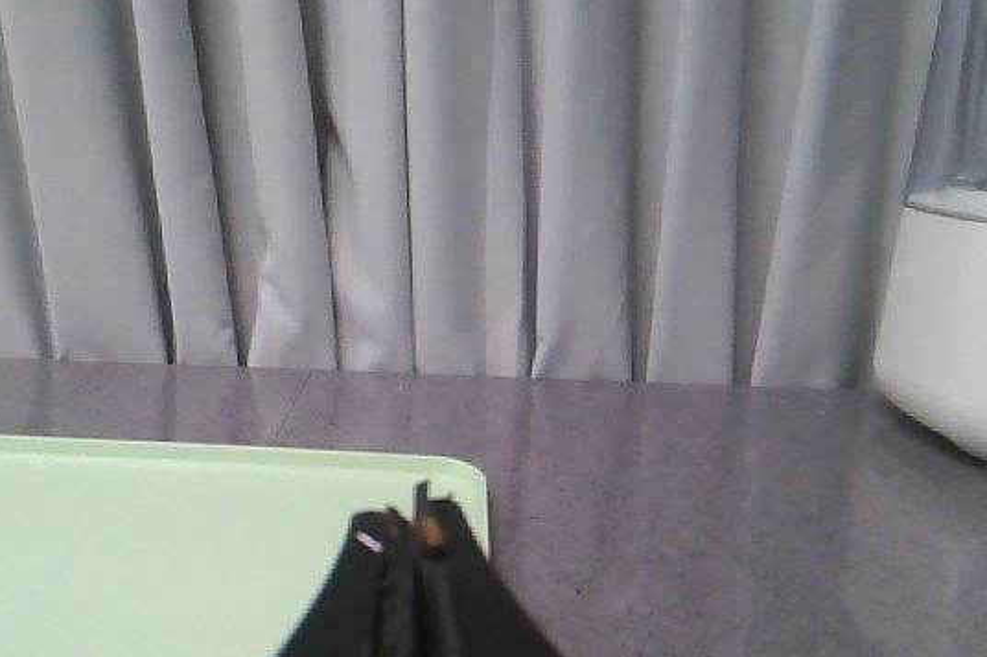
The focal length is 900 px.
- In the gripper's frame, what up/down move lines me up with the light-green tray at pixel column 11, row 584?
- down 194 mm
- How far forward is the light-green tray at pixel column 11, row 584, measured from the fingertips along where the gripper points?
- 263 mm
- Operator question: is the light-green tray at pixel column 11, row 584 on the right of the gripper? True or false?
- false
